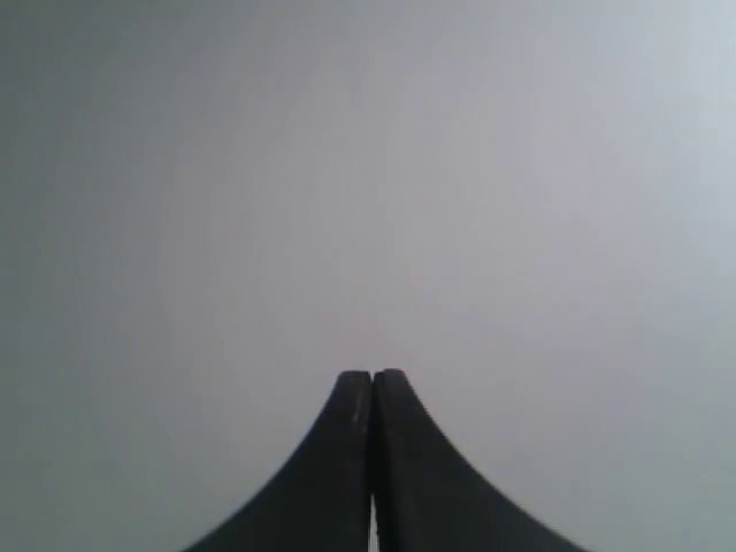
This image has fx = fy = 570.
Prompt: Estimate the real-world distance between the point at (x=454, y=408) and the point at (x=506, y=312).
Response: 3.1 inches or so.

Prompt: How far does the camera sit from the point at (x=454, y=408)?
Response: 16.1 inches.

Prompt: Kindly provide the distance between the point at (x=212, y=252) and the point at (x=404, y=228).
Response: 5.8 inches

